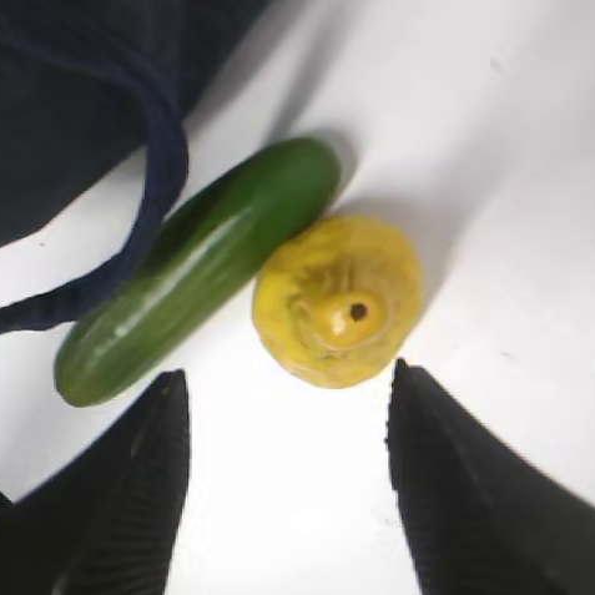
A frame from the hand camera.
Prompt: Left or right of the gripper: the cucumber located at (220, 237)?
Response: left

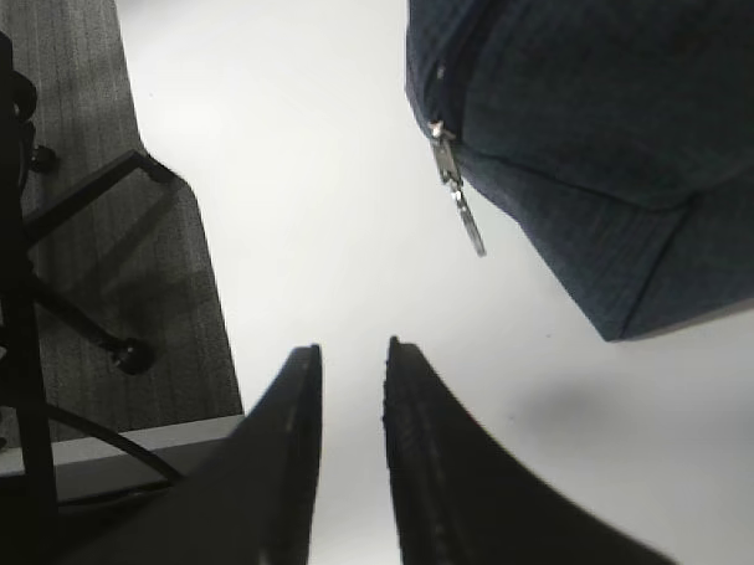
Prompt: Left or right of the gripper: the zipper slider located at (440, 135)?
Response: right

